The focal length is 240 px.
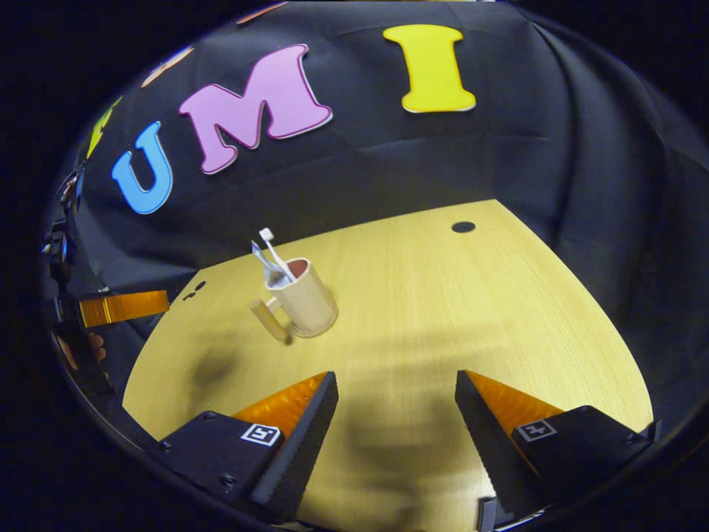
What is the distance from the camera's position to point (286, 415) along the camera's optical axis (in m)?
0.09

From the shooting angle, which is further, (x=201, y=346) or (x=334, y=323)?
(x=201, y=346)

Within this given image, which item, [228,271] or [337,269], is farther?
[228,271]

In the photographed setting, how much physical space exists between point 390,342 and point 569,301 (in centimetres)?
27.1

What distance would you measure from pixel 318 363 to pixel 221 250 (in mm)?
630

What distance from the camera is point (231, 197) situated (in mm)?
569

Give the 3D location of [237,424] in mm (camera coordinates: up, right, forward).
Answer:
(-75, -54, 70)

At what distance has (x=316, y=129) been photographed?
0.44 meters

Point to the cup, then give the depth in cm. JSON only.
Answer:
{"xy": [309, 300], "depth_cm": 32.8}

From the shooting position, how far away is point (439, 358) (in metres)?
0.25

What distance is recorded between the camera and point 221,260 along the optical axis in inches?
30.24

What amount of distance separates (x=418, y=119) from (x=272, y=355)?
59.5 cm

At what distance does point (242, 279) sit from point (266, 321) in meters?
0.38

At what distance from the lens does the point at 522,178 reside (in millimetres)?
464

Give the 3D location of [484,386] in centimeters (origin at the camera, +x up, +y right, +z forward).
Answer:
(-7.8, 7.2, 10.4)

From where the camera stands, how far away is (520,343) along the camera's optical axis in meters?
0.22

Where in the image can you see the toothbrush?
(267, 238)

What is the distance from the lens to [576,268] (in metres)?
0.41

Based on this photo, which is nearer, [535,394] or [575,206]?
[535,394]
